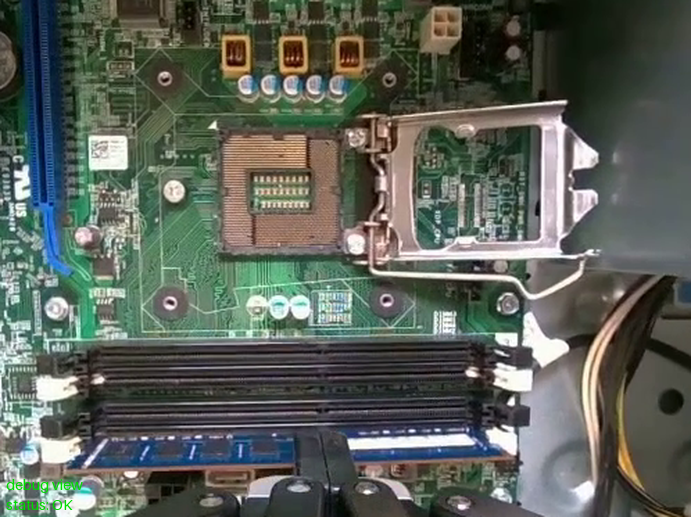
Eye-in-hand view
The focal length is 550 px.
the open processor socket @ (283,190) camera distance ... 18.5 centimetres
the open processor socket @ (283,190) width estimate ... 3.9 centimetres
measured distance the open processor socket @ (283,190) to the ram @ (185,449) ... 9.2 centimetres
